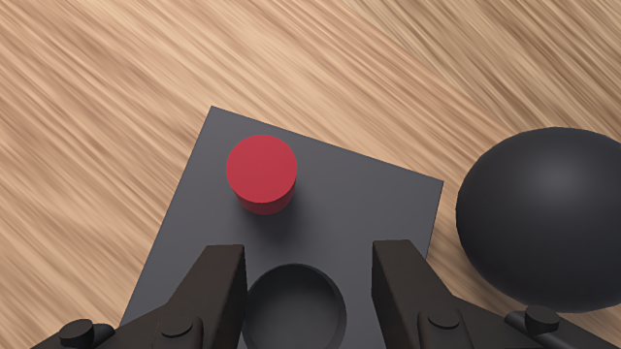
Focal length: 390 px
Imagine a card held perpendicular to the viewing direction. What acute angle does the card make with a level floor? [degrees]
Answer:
15°
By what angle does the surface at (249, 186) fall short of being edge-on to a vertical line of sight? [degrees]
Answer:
90°
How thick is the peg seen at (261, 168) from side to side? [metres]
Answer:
0.022 metres
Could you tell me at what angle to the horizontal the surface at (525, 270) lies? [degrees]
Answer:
63°
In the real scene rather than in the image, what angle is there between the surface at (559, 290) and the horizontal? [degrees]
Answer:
62°
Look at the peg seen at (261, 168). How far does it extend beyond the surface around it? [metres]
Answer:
0.024 metres
